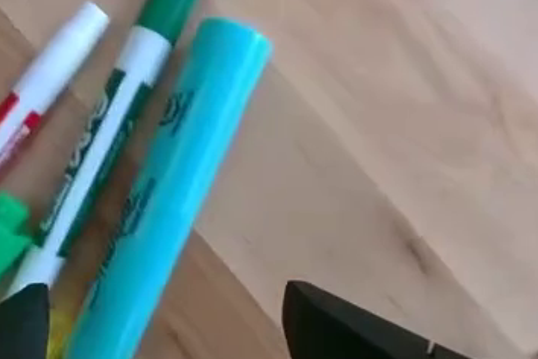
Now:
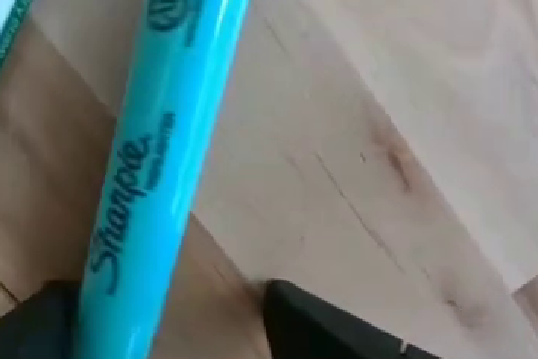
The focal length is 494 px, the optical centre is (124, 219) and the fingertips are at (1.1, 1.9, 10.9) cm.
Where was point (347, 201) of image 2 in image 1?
[376, 282]
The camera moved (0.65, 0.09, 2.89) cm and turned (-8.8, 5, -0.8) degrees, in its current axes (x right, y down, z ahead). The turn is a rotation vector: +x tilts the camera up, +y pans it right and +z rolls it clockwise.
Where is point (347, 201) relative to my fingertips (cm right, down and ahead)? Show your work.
Same point in image 1: (376, 282)
Lens distortion: small
Corrected for the turn = (376, 282) rotated by (8.8, -5, 0.8) degrees = (322, 208)
Parallax in x = 322 - 347 = -25 px
Pixels from centre = 322 - 124 = 198 px
Depth = (focal length * move right - pixels from centre * move ahead) / parallax = (494 * 0.65 - 198 * 2.89) / (-25) = (321.1 - 572.22) / (-25) = -251.12 / (-25) = 10.0 cm
Right of the camera = (x - centre x) * depth / focal length = (347 - 124) * 10.0 / 494 = 4.5 cm
Down from the camera = (y - centre y) * depth / focal length = (201 - 219) * 10.0 / 494 = -0.4 cm
From the fingertips = (right, down, depth) - fingertips = (4.5, -0.4, 10.0) - (1.1, 1.9, 10.9) = (3.4, -2.3, -0.9) cm
Between the fingers? no
